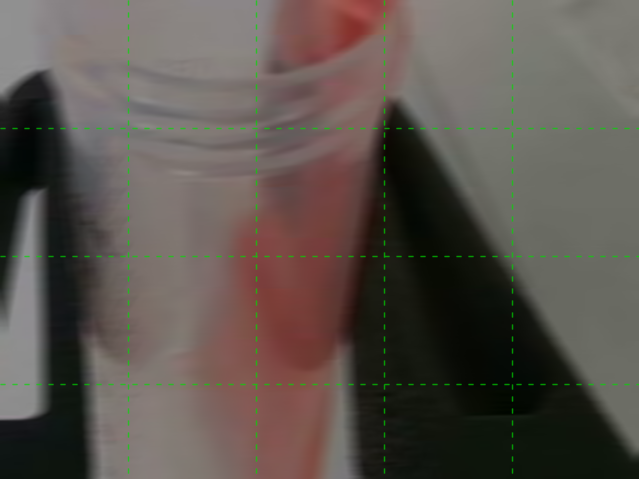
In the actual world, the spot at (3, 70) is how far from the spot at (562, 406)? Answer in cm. 32
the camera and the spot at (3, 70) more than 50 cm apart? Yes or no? No
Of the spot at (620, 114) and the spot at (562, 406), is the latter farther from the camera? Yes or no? No
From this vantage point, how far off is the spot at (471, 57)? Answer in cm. 40
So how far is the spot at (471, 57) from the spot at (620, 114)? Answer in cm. 8
